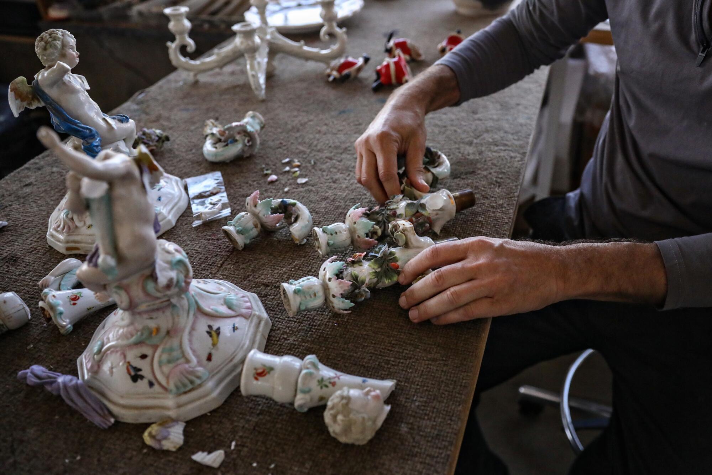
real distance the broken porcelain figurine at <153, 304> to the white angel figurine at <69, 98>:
26.2 cm
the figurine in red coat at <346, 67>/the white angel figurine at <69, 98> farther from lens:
the figurine in red coat
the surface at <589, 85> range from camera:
171.0 cm
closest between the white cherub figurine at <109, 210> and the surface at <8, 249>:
the white cherub figurine at <109, 210>
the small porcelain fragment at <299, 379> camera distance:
66.7 cm
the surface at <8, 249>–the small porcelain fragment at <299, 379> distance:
45.0 cm
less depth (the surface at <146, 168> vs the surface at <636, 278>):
the surface at <146, 168>
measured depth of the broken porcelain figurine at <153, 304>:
67.8 cm
